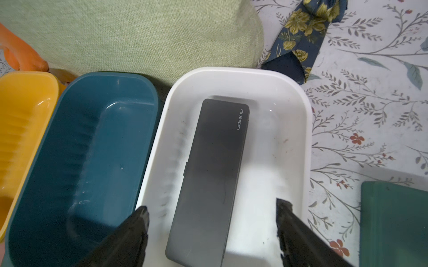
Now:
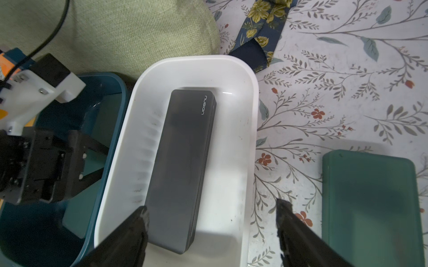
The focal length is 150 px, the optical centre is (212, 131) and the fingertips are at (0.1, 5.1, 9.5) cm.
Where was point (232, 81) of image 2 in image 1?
[273, 98]
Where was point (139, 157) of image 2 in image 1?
[167, 168]
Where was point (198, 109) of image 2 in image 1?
[234, 123]
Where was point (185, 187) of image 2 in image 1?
[218, 207]
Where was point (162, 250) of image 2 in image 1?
out of view
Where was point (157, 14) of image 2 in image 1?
[213, 23]
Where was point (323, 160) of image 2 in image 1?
[362, 188]
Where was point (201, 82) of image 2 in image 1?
[236, 93]
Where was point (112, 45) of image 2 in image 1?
[151, 49]
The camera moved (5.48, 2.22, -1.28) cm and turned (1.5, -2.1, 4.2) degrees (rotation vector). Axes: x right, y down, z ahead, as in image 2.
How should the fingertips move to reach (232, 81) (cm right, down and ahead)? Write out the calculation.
In image 1: (273, 98)
Lens distortion: small
With the camera's turn undone = (273, 98) rotated by (-1.5, 2.1, -4.2) degrees = (277, 97)
Parallax in x = 277 - 232 = 45 px
Pixels from centre = 277 - 212 = 65 px
Depth = (focal length * move right - pixels from centre * move ahead) / parallax = (150 * 5.48 - 65 * (-1.28)) / 45 = (822 - (-83.2)) / 45 = 905.2 / 45 = 20.1 cm
Right of the camera ≈ 2.7 cm
Down from the camera ≈ -6.2 cm
From the fingertips = (right, down, depth) - fingertips = (2.7, -6.2, 20.1) - (0.1, 5.1, 9.5) = (2.6, -11.3, 10.6) cm
Between the fingers? no
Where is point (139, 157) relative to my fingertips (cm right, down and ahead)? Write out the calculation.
In image 1: (167, 168)
Lens distortion: small
With the camera's turn undone = (167, 168) rotated by (-1.5, 2.1, -4.2) degrees = (176, 175)
Parallax in x = 176 - 139 = 37 px
Pixels from centre = 176 - 212 = -36 px
Depth = (focal length * move right - pixels from centre * move ahead) / parallax = (150 * 5.48 - (-36) * (-1.28)) / 37 = (822 - 46.08) / 37 = 775.92 / 37 = 21.0 cm
Right of the camera ≈ -10.2 cm
Down from the camera ≈ 3.4 cm
From the fingertips = (right, down, depth) - fingertips = (-10.2, 3.4, 21.0) - (0.1, 5.1, 9.5) = (-10.3, -1.7, 11.5) cm
Between the fingers? no
